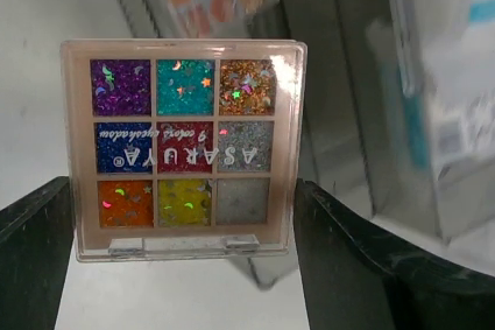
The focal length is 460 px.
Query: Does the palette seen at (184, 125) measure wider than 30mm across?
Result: Yes.
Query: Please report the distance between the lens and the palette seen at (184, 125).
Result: 13.9cm.
